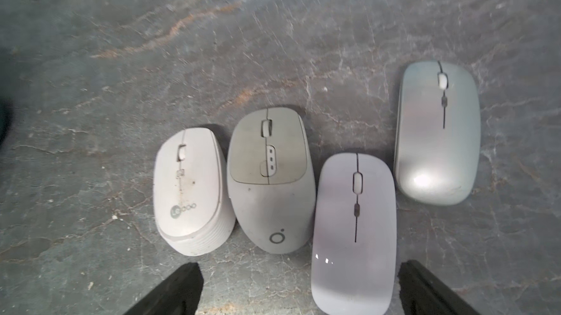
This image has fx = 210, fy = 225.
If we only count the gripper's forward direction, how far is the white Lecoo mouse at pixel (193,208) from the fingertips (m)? 0.063
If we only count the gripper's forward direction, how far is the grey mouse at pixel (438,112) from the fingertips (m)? 0.097
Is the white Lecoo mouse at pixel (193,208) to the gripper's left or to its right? left
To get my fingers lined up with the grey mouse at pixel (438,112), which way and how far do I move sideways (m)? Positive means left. -0.104
